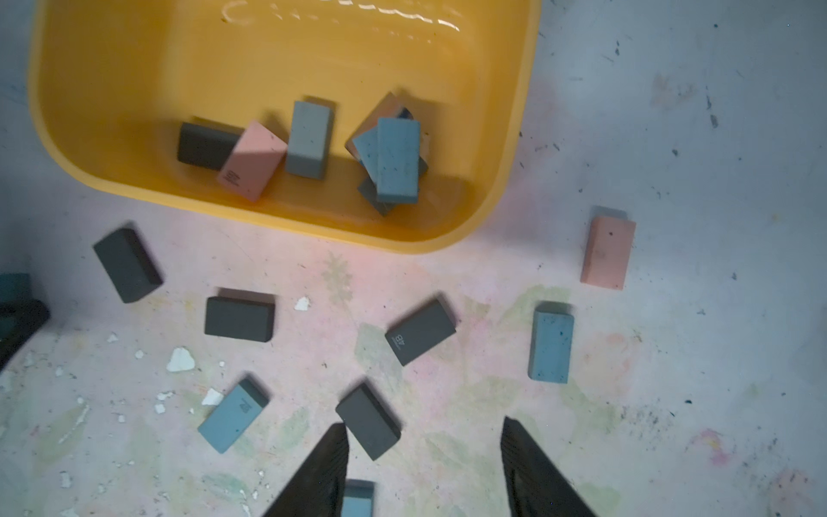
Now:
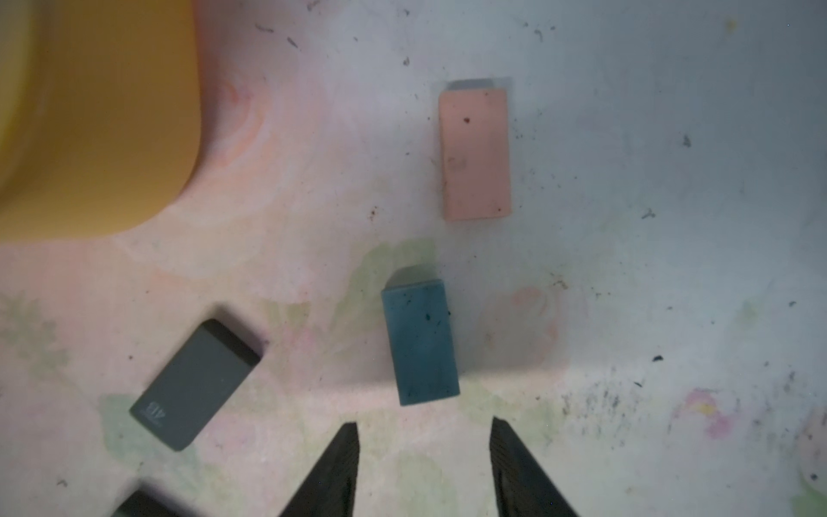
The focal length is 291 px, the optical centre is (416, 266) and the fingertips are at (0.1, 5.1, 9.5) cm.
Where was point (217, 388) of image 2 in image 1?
[434, 338]
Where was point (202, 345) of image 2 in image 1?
[435, 311]
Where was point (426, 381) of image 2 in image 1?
[550, 370]
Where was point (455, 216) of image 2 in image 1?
[589, 282]
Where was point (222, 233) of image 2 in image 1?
[455, 254]
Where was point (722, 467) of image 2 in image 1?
[715, 486]
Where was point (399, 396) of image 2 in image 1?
[528, 374]
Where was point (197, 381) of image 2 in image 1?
[426, 331]
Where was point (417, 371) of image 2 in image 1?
[546, 362]
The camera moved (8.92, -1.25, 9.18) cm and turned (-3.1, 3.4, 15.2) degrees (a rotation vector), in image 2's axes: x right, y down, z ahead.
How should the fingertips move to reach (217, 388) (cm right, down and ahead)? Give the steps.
In image 1: (434, 338)
Lens distortion: small
Corrected for the turn = (434, 338) rotated by (3.1, -3.4, -15.2) degrees = (433, 317)
Parallax in x = 433 - 217 = 216 px
Pixels from centre = 433 - 416 = 17 px
Depth = (focal length * move right - pixels from centre * move ahead) / parallax = (291 * 8.92 - 17 * 9.18) / 216 = (2595.72 - 156.06) / 216 = 2439.66 / 216 = 11.3 cm
Right of the camera ~ -7.8 cm
Down from the camera ~ 4.4 cm
From the fingertips = (right, down, depth) - fingertips = (-7.8, 4.4, 11.3) - (0.1, 5.1, 9.5) = (-7.9, -0.7, 1.8) cm
Is that point where the fingertips would close? no
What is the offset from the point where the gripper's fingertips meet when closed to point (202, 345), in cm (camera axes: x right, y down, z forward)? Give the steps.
In image 1: (435, 311)
Lens distortion: small
Corrected for the turn = (435, 311) rotated by (3.1, -3.4, -15.2) degrees = (427, 291)
Parallax in x = 427 - 202 = 225 px
Pixels from centre = 427 - 416 = 11 px
Depth = (focal length * move right - pixels from centre * move ahead) / parallax = (291 * 8.92 - 11 * 9.18) / 225 = (2595.72 - 100.98) / 225 = 2494.74 / 225 = 11.1 cm
Right of the camera ~ -8.2 cm
Down from the camera ~ 2.8 cm
From the fingertips = (right, down, depth) - fingertips = (-8.2, 2.8, 11.1) - (0.1, 5.1, 9.5) = (-8.3, -2.3, 1.6) cm
Is that point where the fingertips would close? no
